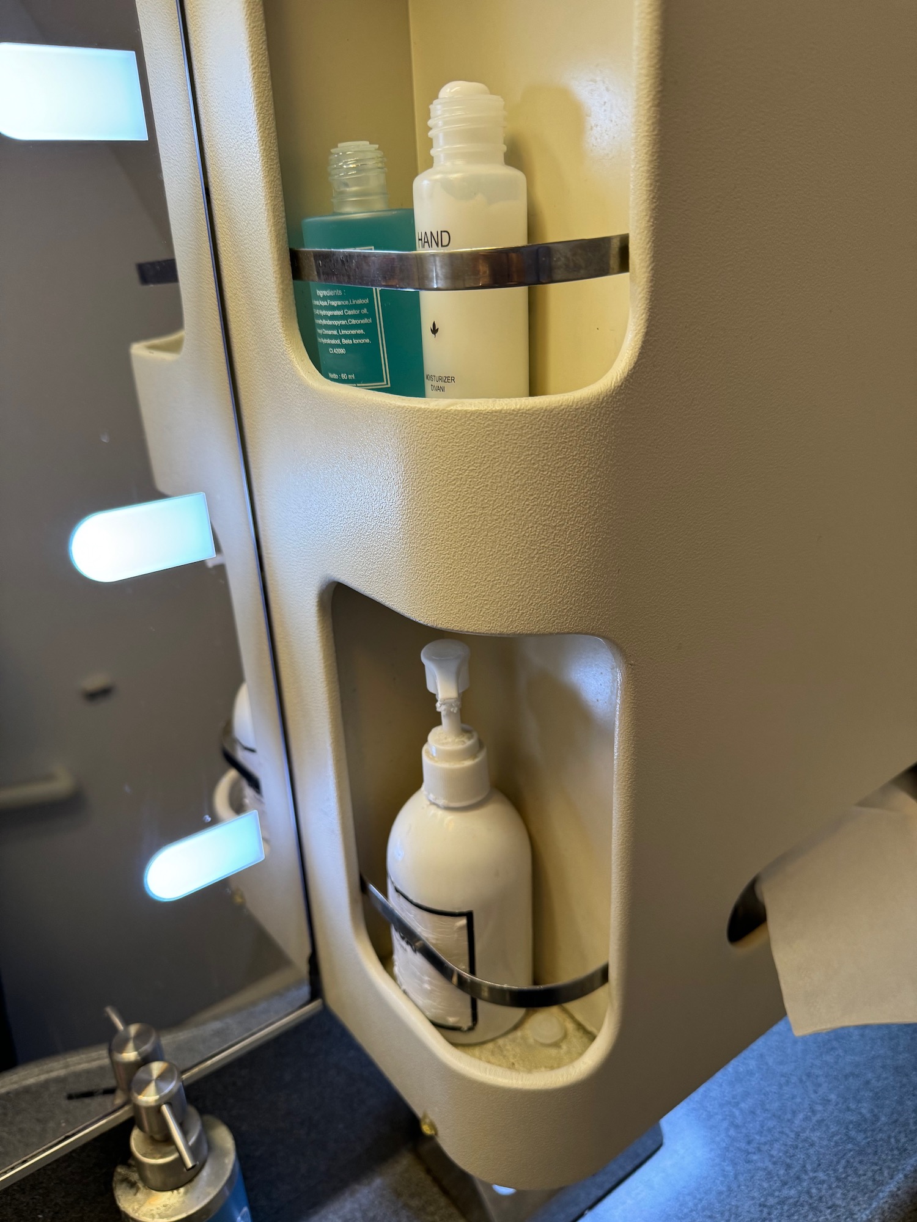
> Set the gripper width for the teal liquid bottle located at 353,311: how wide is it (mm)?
about 46 mm
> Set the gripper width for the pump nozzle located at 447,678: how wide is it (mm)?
about 18 mm
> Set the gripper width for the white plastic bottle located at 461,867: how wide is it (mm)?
about 63 mm
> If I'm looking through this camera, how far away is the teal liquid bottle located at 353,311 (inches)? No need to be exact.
about 19 in
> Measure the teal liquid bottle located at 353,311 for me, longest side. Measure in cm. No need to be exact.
about 10 cm
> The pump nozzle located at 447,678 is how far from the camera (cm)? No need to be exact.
about 54 cm
